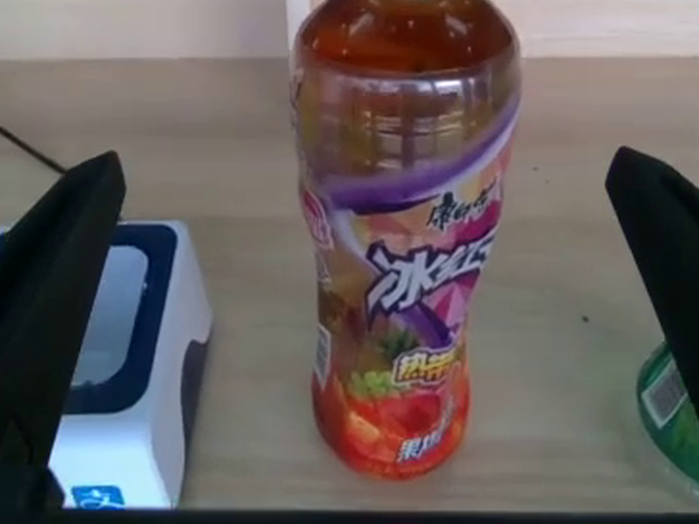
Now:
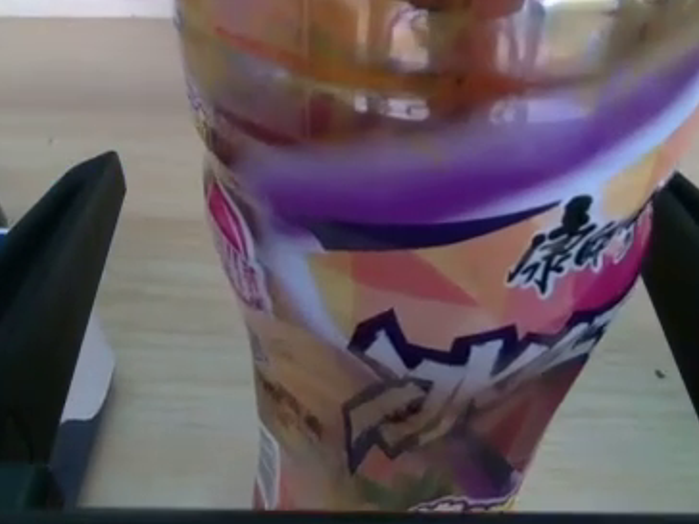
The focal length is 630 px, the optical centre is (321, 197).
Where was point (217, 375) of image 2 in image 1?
[287, 321]
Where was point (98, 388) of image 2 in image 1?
[203, 327]
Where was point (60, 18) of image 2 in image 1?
[134, 59]
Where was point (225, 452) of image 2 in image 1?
[296, 367]
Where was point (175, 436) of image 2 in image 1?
[262, 358]
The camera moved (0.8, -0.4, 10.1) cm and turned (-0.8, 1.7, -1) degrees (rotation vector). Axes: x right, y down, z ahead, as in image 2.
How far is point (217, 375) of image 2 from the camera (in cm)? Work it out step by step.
Same point in image 1: (287, 321)
Lens distortion: small
Without the rotation = (287, 321) rotated by (0.8, -1.7, 1) degrees = (266, 311)
Disparity in y = 311 − 375 = -64 px
Pixels from centre = 311 − 197 = 114 px
Depth = (focal length × move down − pixels from centre × move ahead) ÷ disparity = (630 × (-0.4) − 114 × 10.1) ÷ (-64) = (-252 − 1151.4) ÷ (-64) = -1403.4 ÷ (-64) = 21.9 cm
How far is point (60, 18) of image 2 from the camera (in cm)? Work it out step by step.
Same point in image 1: (134, 59)
Lens distortion: small
Without the rotation = (134, 59) rotated by (0.8, -1.7, 1) degrees = (115, 45)
Disparity in x = 115 − 60 = 55 px
Pixels from centre = 115 − 321 = -206 px
Depth = (focal length × move right − pixels from centre × move ahead) ÷ disparity = (630 × 0.8 − (-206) × 10.1) ÷ 55 = (504 − (-2080.6)) ÷ 55 = 2584.6 ÷ 55 = 47.0 cm
